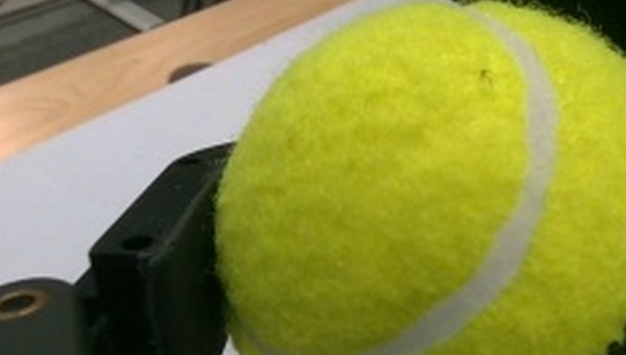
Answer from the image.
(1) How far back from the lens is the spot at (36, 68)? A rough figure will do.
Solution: ~66 in
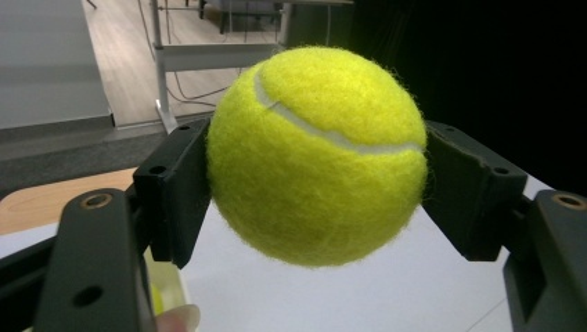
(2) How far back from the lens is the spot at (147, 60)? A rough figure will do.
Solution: ~97 in
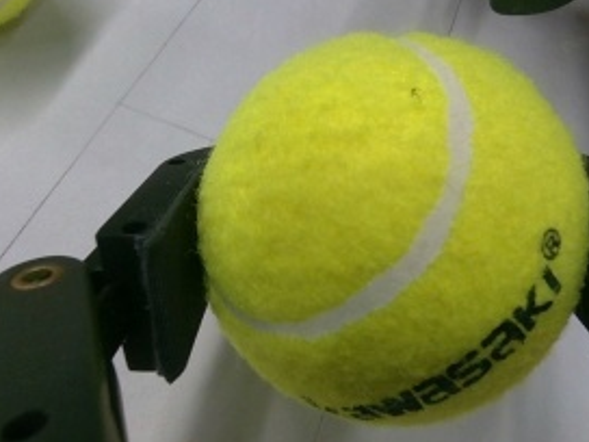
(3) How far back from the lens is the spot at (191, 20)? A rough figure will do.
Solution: ~7 in
